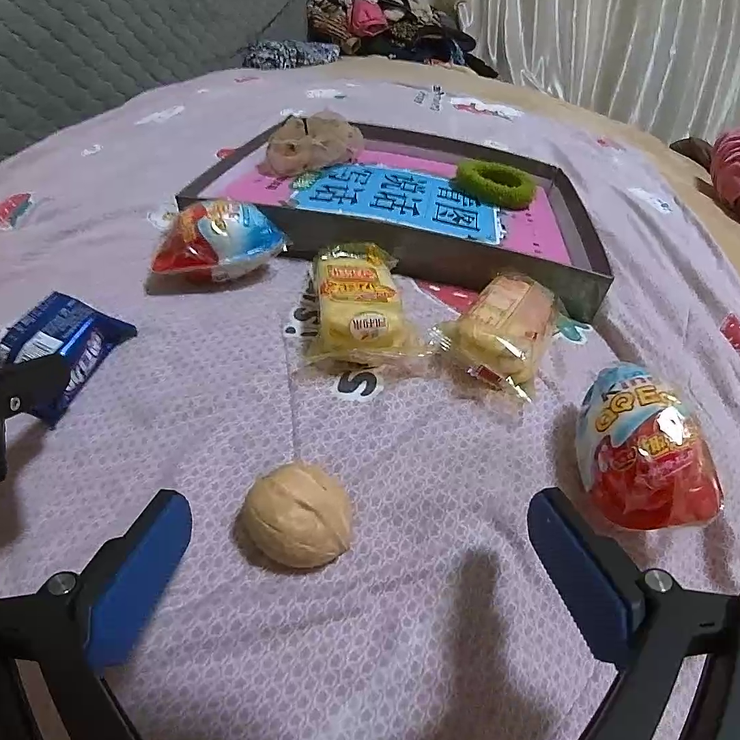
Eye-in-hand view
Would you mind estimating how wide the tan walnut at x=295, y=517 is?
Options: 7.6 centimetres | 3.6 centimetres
3.6 centimetres
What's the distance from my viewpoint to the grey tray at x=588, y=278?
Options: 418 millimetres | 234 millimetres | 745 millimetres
234 millimetres
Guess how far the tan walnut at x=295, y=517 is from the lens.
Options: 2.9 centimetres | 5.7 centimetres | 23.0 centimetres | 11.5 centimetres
11.5 centimetres
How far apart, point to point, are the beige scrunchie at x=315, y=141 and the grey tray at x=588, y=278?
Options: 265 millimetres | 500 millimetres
265 millimetres
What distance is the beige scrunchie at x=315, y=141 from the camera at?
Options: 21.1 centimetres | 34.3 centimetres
34.3 centimetres
